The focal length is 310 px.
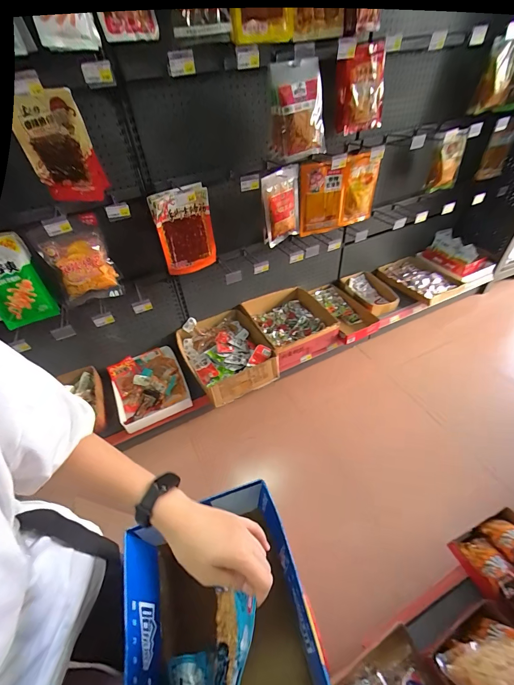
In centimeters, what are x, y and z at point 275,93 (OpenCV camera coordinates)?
(5.5, -75.3, 94.4)

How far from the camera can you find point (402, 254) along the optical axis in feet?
6.298

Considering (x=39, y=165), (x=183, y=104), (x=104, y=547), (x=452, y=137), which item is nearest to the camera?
(x=104, y=547)

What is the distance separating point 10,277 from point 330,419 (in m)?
1.320

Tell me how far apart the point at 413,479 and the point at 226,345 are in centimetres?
94.4

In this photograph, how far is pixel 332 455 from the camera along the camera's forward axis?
1.390 m

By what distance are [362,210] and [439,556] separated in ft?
4.377

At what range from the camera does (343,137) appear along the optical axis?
3.797 feet

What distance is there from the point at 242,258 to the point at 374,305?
2.283 feet

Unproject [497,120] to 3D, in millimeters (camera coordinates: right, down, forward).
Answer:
(972, -898, 1263)

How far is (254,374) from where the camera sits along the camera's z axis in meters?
1.270

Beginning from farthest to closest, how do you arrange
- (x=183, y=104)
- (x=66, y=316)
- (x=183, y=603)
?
(x=66, y=316)
(x=183, y=104)
(x=183, y=603)

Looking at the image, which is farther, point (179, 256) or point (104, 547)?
point (179, 256)

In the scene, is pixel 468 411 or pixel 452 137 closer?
pixel 452 137

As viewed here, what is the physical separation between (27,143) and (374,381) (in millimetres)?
1558

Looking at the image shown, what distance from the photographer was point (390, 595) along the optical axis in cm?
103.6

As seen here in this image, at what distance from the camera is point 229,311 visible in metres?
1.491

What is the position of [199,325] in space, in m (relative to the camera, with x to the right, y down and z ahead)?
(-0.271, -0.081, 1.477)

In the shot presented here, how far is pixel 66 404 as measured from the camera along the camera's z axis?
1.126ft

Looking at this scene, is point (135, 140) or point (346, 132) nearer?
point (135, 140)

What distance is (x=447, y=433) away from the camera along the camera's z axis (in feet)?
4.388

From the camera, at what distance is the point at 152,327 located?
1.398m

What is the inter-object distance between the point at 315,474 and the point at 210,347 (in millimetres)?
719
